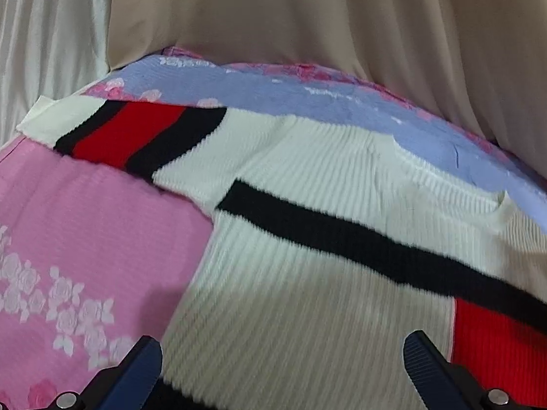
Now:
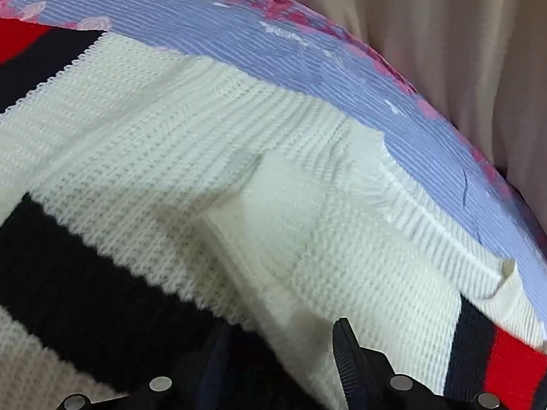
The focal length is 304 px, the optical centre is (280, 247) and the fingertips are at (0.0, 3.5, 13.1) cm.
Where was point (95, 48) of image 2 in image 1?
[227, 117]
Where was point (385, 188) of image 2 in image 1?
[401, 164]
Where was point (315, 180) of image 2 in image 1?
[363, 163]
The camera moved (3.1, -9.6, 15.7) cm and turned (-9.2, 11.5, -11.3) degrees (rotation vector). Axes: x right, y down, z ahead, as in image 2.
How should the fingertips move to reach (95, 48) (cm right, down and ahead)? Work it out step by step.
Same point in image 1: (227, 117)
Lens distortion: too large to triangulate
Estimated depth ≈ 13.9 cm
Right of the camera ≈ -12.2 cm
Down from the camera ≈ -13.1 cm
From the fingertips = (right, down, depth) - fingertips = (-12.2, -13.1, 13.9) - (0.0, 3.5, 13.1) = (-12.2, -16.6, 0.8) cm
Would closing now pinch that exact spot? no
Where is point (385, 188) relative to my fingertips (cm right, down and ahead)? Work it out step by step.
Same point in image 1: (401, 164)
Lens distortion: too large to triangulate
Estimated depth ≈ 20.0 cm
Right of the camera ≈ 7.3 cm
Down from the camera ≈ -4.1 cm
From the fingertips = (right, down, depth) - fingertips = (7.3, -4.1, 20.0) - (0.0, 3.5, 13.1) = (7.3, -7.6, 6.9) cm
Would closing now pinch that exact spot? no
